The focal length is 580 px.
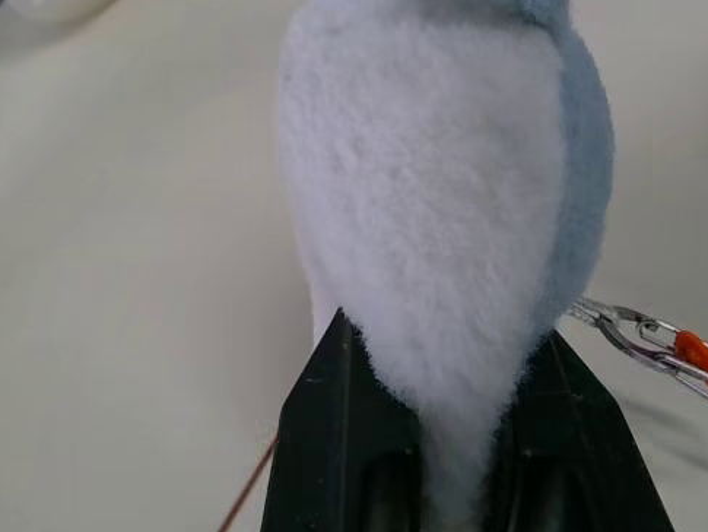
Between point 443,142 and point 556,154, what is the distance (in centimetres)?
1.2

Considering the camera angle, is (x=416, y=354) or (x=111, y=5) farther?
(x=111, y=5)

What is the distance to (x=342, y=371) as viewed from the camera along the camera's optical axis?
6.5cm

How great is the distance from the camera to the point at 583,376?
0.064 m

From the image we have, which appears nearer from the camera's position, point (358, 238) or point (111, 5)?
point (358, 238)

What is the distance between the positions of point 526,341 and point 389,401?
1.6 centimetres

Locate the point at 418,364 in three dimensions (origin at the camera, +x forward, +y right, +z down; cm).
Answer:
(6.3, 0.7, 1.1)

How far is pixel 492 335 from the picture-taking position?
61 millimetres

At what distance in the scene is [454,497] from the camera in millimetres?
66

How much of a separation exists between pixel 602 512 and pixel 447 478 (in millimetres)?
16

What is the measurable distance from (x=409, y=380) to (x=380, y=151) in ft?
0.083

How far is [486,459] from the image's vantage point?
0.064 metres

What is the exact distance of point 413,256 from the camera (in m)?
0.061

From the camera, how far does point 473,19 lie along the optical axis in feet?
0.208

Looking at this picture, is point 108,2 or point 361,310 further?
point 108,2

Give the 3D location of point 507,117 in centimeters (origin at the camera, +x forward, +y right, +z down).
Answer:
(6.0, 1.6, -1.6)

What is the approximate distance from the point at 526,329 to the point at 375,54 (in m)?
0.036

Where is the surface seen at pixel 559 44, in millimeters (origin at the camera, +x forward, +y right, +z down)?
(61, 23, -24)

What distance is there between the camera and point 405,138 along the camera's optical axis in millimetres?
62

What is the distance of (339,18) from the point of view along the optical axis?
0.238ft
